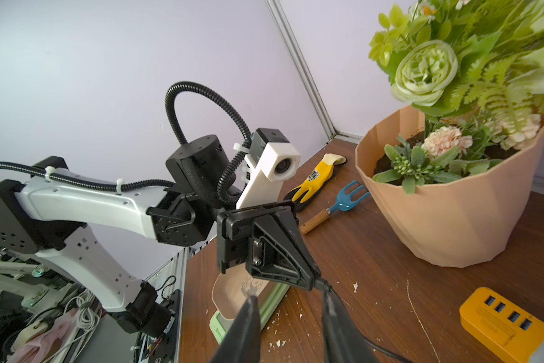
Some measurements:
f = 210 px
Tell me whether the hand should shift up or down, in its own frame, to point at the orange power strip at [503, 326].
down

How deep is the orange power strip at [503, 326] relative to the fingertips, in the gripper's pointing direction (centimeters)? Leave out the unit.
7.9

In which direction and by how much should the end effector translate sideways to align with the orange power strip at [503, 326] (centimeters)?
right 23.6

